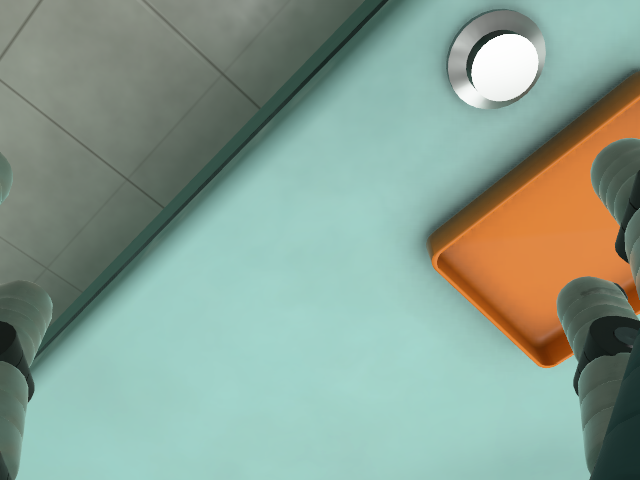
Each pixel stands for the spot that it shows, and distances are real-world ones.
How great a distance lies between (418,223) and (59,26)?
2.959 ft

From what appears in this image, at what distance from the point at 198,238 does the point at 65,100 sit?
84.8cm

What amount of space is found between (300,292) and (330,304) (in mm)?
23

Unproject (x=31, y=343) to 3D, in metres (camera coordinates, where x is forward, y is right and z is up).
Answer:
(0.129, -0.066, -0.024)

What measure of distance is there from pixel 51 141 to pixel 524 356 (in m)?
1.00

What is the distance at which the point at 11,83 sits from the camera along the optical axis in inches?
41.09

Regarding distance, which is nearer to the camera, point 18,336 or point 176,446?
point 18,336

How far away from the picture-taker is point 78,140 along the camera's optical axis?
1101 millimetres

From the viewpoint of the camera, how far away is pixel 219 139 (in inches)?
43.40

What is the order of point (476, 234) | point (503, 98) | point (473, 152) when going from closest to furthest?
point (503, 98) < point (473, 152) < point (476, 234)

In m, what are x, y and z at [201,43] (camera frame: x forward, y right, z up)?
(1.011, -0.213, 0.353)

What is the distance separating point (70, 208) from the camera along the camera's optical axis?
1.18m

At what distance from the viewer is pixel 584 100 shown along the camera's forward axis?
0.32 meters

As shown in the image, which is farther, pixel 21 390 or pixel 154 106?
pixel 154 106

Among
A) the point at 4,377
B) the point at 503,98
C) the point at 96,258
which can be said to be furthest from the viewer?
the point at 96,258

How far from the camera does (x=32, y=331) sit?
13.1 cm

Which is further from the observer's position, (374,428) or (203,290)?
(374,428)

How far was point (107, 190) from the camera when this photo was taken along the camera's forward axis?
1155 mm

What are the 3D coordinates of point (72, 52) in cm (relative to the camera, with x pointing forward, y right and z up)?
(101.7, -44.7, 33.9)

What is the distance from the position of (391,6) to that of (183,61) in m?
0.80

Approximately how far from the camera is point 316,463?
472 millimetres

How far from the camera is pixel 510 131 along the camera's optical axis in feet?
1.07

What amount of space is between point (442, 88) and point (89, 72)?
90.1 cm
